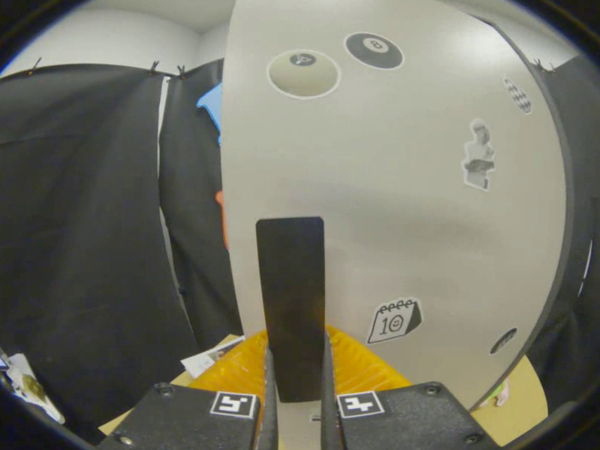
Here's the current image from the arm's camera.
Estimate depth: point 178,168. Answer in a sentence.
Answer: The depth is 38.8 in.
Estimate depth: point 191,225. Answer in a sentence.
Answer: The depth is 38.3 in.
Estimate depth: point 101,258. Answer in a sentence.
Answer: The depth is 28.9 in.
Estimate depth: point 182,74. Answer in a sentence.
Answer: The depth is 39.5 in.
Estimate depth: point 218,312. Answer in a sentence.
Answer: The depth is 38.3 in.
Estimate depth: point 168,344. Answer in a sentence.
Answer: The depth is 35.8 in.
